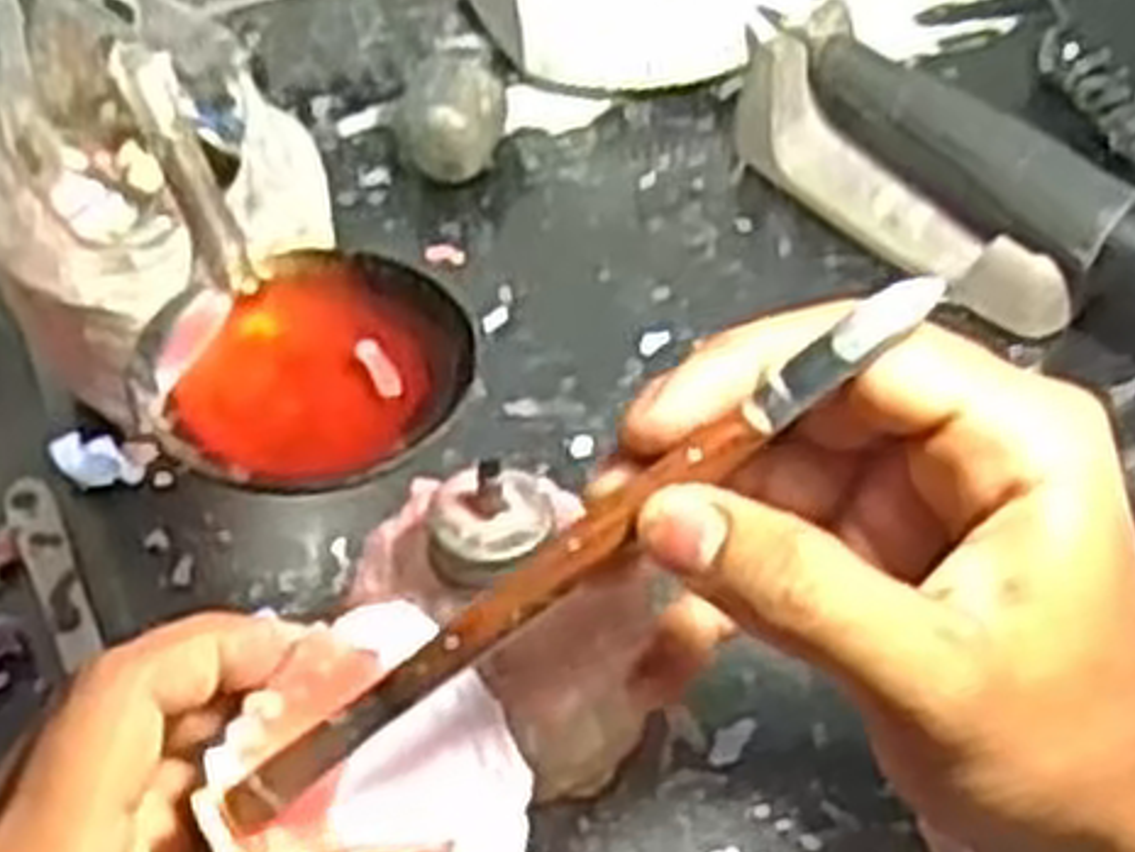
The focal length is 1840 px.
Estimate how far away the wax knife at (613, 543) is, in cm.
35.9
